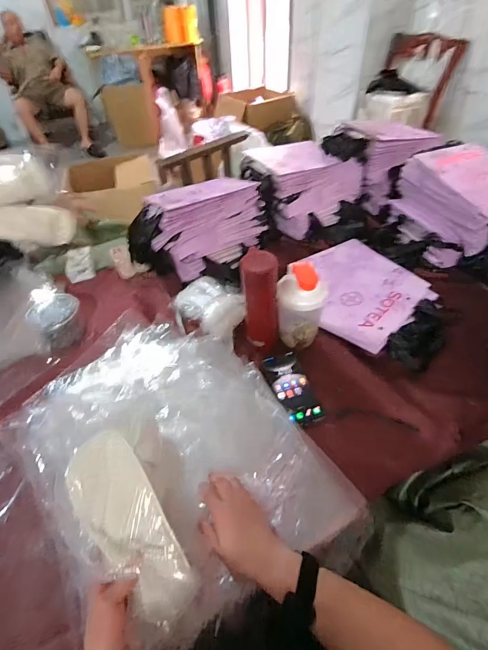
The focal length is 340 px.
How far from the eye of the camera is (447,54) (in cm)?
175.6

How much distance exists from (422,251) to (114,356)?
0.851 m

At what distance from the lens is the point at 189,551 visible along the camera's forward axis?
47.5 cm

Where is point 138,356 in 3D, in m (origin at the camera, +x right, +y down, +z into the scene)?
(-0.211, 0.063, 0.670)

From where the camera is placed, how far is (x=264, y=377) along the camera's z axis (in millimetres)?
679

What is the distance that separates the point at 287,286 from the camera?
2.122ft

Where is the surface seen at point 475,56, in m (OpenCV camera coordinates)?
(1.287, -1.493, 1.862)

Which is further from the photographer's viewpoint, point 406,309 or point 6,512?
point 406,309

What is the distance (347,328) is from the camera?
2.319ft

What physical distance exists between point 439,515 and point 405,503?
156 mm

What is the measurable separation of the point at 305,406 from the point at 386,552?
66.2 cm

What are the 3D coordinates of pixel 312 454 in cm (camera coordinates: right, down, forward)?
(11.5, 21.5, 55.7)

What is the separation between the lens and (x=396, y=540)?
37.97 inches

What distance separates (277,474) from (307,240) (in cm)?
74.0

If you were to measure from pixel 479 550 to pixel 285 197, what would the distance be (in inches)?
44.10

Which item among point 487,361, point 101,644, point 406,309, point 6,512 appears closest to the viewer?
point 101,644

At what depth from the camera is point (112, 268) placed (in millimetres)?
1031

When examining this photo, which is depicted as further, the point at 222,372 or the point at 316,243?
the point at 316,243

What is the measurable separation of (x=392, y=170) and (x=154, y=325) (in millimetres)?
917

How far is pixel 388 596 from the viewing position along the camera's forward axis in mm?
932

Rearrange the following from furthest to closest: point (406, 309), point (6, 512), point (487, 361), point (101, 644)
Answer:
point (487, 361) > point (406, 309) > point (6, 512) > point (101, 644)

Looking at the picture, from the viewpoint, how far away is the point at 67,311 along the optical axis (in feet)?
2.538
